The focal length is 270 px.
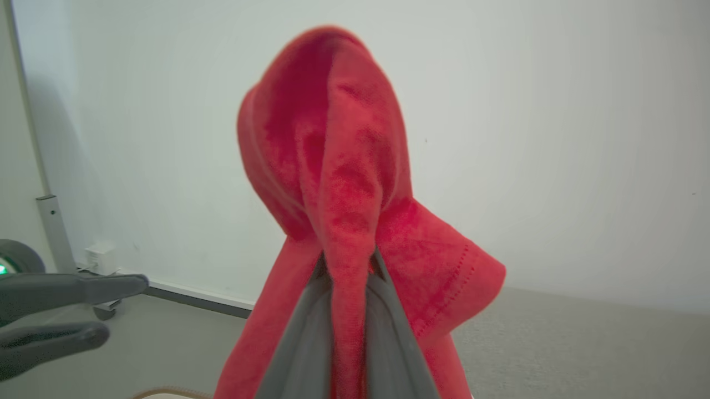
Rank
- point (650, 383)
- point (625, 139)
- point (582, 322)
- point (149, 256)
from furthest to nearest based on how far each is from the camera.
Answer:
point (149, 256) → point (625, 139) → point (582, 322) → point (650, 383)

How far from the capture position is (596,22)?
471 millimetres

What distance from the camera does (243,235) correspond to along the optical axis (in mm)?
786

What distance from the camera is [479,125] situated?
22.58 inches

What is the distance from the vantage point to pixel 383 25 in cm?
55.3

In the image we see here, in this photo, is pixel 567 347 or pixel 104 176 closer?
pixel 567 347

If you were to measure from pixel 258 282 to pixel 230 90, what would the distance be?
533 mm

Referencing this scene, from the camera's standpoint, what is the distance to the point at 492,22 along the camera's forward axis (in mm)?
511

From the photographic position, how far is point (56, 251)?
2.495 feet

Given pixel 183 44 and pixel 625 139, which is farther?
pixel 183 44

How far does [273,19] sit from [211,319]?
891 millimetres

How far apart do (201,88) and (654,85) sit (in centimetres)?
98.7

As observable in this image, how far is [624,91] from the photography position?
497 mm

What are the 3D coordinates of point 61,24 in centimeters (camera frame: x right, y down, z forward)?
(-83.6, -56.2, 70.9)

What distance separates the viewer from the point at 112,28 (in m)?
0.68

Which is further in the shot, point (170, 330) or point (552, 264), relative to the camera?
point (170, 330)

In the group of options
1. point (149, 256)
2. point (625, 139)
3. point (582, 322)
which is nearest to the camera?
point (582, 322)

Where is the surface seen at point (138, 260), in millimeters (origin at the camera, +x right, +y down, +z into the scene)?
(-738, 136, 910)

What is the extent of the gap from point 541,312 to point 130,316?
46.02 inches

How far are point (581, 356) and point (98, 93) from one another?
124.1 cm

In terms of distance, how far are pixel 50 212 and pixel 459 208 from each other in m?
1.11

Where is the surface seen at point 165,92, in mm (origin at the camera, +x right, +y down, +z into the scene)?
(-504, -343, 709)

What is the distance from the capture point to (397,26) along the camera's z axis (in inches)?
21.60
